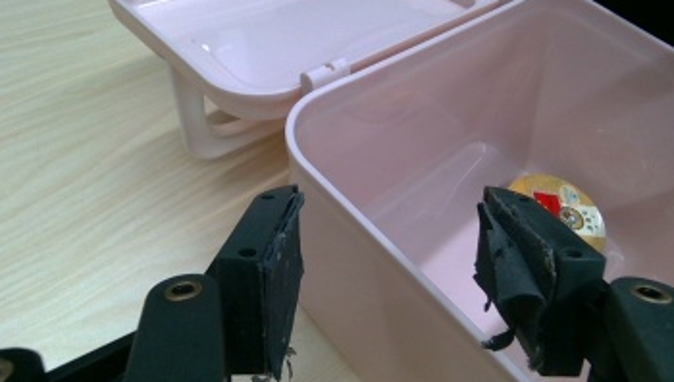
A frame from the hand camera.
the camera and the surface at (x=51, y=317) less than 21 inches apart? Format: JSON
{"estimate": true}
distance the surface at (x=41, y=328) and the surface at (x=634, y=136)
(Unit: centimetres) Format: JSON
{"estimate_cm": 35.1}
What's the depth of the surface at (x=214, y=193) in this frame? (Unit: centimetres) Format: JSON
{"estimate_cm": 27.7}
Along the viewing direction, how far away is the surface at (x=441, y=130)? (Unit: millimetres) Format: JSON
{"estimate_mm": 274}
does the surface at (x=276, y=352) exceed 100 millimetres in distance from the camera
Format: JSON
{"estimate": false}
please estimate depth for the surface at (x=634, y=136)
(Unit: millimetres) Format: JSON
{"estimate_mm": 248}
